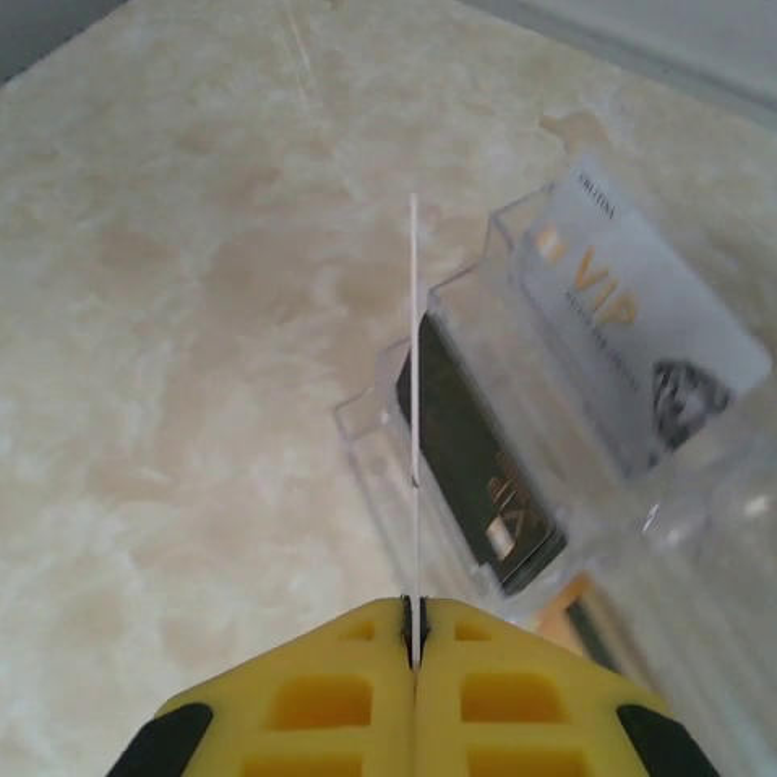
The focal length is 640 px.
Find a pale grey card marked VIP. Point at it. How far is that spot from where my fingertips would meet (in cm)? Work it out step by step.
Where the fingertips would meet: at (418, 635), depth ~ 9.3 cm
Pale grey card marked VIP: at (652, 347), depth ~ 17.2 cm
Forward = object depth - fingertip depth = 17.2 - 9.3 = 7.9 cm
Right of the fingertips ~ 6.4 cm
Down from the fingertips ~ -4.8 cm
Total distance = sqrt(forward**2 + right**2 + down**2) = sqrt(7.9**2 + 6.4**2 + (-4.8)**2) = 11.2 cm
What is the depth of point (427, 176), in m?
0.35
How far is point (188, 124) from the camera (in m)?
0.40
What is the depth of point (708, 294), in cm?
16.1
